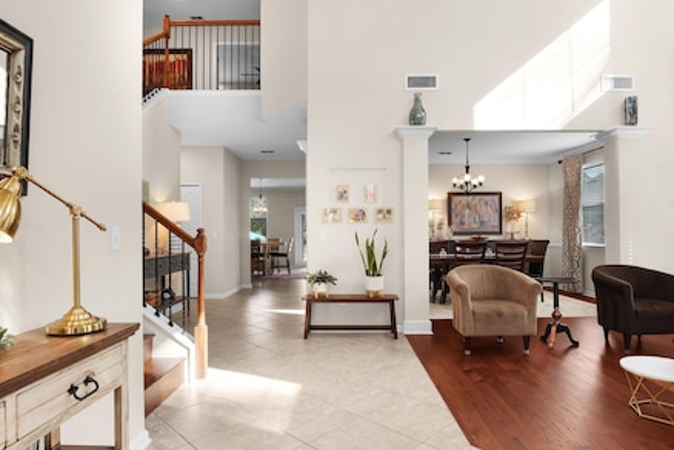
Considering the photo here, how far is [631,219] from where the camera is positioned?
4709mm

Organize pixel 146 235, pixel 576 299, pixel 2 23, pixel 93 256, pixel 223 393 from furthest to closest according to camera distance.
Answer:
pixel 576 299
pixel 146 235
pixel 223 393
pixel 93 256
pixel 2 23

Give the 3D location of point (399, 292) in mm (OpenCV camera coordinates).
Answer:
(766, 822, 4740)

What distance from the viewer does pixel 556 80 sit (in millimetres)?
4773

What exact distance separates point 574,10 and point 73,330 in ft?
19.4

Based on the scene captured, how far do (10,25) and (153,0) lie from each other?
286 inches

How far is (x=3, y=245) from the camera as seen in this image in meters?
1.39

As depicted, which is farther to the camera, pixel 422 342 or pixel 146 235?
pixel 146 235

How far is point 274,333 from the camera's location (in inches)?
183

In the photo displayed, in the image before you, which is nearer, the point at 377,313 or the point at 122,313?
the point at 122,313

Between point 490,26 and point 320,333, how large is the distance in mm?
4232

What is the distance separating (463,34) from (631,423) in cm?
430

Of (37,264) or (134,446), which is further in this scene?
(134,446)

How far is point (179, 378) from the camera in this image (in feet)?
10.3

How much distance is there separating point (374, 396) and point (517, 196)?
7.06 meters

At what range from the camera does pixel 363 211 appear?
15.6 ft

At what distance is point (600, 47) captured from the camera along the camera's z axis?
4.79 meters

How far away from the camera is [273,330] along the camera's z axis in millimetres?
4809

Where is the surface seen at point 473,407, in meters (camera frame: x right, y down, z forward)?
(0.93, 1.25, 2.64)

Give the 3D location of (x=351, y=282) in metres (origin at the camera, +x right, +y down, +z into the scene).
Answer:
(0.19, 0.71, 4.75)

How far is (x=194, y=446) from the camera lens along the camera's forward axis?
2.20 m

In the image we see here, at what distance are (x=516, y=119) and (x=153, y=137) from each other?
4804mm

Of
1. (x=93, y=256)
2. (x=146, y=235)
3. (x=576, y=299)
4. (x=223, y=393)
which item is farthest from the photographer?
(x=576, y=299)
